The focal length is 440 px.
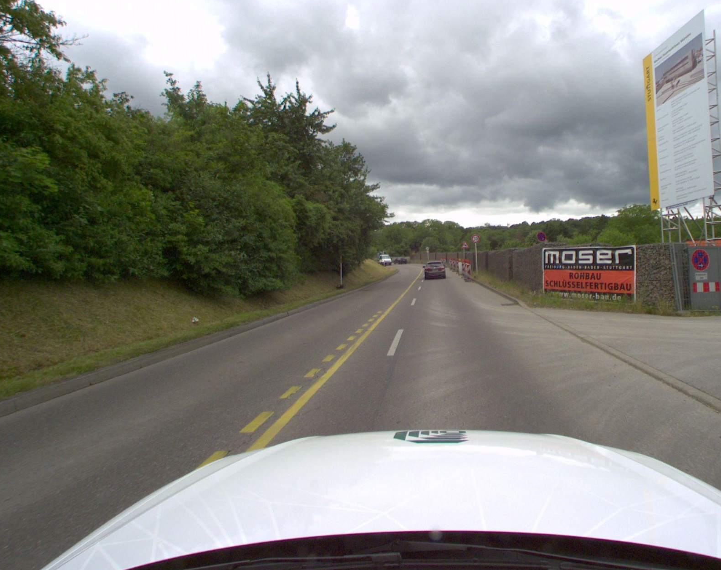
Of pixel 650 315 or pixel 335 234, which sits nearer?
pixel 650 315

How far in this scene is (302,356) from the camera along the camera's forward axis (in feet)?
25.5

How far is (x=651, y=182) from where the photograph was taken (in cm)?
1423

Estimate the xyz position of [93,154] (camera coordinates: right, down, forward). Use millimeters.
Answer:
(-5904, -2931, 10823)

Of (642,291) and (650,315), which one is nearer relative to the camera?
(650,315)

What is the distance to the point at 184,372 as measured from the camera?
6992 millimetres

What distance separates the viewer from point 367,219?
3082 cm

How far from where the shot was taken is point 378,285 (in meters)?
32.3

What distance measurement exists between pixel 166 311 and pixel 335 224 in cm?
1483

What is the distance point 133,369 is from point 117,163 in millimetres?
5507

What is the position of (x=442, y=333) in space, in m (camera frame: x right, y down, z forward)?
(1.83, 1.04, 9.53)

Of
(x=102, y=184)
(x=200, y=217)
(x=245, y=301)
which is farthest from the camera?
(x=245, y=301)

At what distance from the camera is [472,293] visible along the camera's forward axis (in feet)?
65.3

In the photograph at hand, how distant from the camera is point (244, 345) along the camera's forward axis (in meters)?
9.16

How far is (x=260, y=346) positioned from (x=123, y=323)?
3223mm

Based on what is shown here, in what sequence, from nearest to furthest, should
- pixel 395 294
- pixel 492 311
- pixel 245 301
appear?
pixel 492 311, pixel 245 301, pixel 395 294

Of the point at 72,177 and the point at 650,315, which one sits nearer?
the point at 72,177

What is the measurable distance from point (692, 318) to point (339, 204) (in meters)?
21.1

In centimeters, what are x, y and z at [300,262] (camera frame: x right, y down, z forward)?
(-272, -110, 2209)

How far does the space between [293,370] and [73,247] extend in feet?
19.7

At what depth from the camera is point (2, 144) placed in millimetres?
8322

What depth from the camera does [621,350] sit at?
6.69 m

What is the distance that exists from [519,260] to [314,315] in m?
10.4
